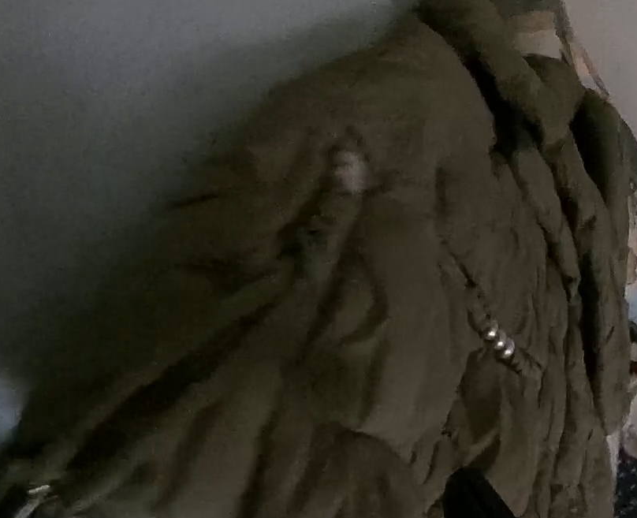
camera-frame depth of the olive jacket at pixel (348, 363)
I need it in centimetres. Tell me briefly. 13.0 centimetres.
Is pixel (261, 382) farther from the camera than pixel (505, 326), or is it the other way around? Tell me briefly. The more distant is pixel (505, 326).
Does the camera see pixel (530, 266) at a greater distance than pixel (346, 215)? Yes
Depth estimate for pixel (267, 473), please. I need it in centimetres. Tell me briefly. Somewhere near 9.8 centimetres.
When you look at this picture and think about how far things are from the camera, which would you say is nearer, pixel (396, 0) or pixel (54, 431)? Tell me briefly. pixel (54, 431)
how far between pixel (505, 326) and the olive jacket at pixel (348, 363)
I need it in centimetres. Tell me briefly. Estimated: 13.4 centimetres.
